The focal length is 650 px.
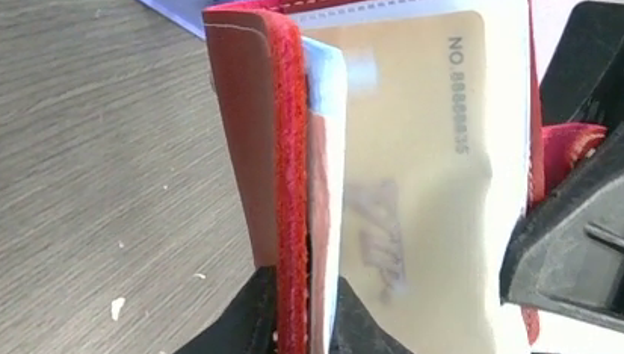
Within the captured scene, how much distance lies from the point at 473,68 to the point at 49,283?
0.604 ft

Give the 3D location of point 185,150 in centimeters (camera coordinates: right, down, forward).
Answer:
(-6.6, -1.4, 34.3)

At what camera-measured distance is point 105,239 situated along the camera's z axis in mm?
278

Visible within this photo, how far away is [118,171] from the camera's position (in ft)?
0.960

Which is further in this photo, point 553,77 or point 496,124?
point 553,77

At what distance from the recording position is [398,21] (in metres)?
0.139

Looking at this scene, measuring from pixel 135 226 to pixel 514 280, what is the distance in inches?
7.62

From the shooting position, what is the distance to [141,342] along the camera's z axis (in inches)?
11.39

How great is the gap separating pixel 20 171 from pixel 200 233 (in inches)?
4.65

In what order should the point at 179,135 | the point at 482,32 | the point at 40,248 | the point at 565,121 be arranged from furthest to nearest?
1. the point at 179,135
2. the point at 40,248
3. the point at 565,121
4. the point at 482,32

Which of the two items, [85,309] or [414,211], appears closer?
[414,211]

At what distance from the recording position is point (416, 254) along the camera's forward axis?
0.152 metres

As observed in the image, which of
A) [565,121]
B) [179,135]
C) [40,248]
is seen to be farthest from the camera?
[179,135]

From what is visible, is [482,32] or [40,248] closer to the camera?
[482,32]

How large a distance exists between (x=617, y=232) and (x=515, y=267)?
0.165 ft

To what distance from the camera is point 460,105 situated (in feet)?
0.455

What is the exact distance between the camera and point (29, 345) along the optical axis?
9.23 inches

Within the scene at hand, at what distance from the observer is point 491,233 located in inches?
5.94

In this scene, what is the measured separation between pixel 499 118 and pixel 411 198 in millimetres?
26

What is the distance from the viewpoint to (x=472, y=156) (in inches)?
5.64

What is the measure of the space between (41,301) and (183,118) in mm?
133

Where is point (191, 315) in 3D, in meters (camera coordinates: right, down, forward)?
(-0.061, 0.070, 0.327)

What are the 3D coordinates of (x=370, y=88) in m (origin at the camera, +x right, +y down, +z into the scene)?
(0.012, -0.018, 0.138)
